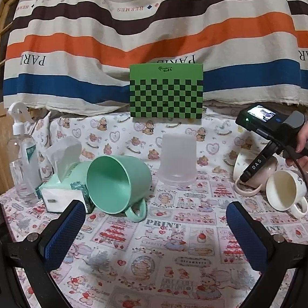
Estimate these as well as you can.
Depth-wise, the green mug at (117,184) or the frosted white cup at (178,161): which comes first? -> the green mug
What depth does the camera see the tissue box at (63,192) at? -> 0.246 metres
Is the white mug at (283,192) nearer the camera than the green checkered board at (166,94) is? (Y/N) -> Y
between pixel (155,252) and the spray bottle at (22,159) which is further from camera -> the spray bottle at (22,159)
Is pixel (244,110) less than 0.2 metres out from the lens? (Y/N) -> N
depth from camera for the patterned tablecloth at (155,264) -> 0.168 metres
